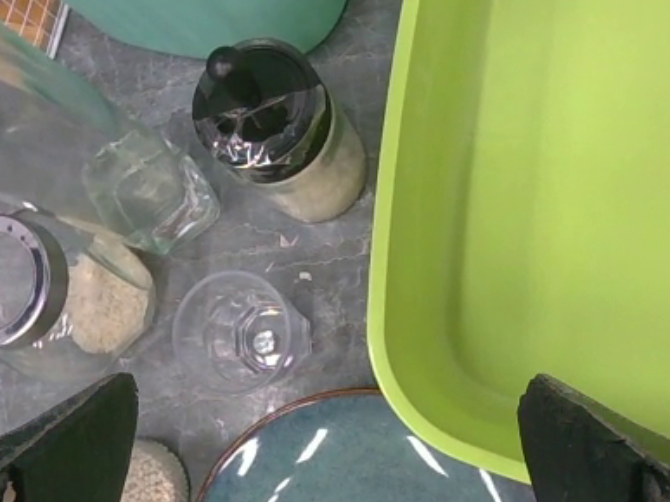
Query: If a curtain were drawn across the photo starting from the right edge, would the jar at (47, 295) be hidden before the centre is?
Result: No
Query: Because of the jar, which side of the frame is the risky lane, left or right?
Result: Left
